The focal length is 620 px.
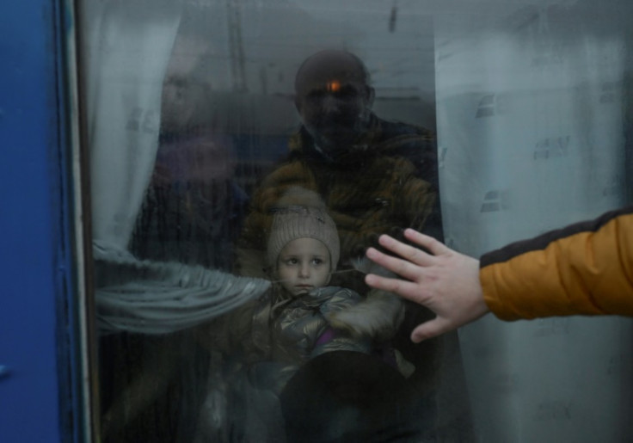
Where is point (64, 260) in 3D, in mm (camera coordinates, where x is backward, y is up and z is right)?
(-1280, -80, -517)

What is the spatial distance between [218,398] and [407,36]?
3.20ft

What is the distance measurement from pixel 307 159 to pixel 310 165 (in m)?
0.02

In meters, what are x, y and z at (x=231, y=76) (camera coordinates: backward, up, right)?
(-1.42, 0.33, -0.19)

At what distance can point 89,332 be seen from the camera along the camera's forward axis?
4.42ft

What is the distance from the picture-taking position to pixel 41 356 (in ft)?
4.17

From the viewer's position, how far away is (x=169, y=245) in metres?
1.43

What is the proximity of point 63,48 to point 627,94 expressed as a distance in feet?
4.46

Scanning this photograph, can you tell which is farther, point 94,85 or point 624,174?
point 624,174

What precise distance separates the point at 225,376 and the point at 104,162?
1.87 feet

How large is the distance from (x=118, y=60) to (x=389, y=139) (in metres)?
0.64

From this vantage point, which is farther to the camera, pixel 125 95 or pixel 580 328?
pixel 580 328

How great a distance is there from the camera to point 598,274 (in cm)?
105

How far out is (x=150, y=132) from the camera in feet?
4.58

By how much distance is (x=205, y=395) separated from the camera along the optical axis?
4.83 ft

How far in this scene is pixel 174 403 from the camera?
1452mm

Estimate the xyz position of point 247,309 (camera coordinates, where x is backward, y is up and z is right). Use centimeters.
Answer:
(-147, -21, -16)

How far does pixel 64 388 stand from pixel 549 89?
1334mm

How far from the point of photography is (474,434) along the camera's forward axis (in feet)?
5.25

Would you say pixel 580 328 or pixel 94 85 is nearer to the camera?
pixel 94 85

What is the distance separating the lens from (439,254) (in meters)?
1.20
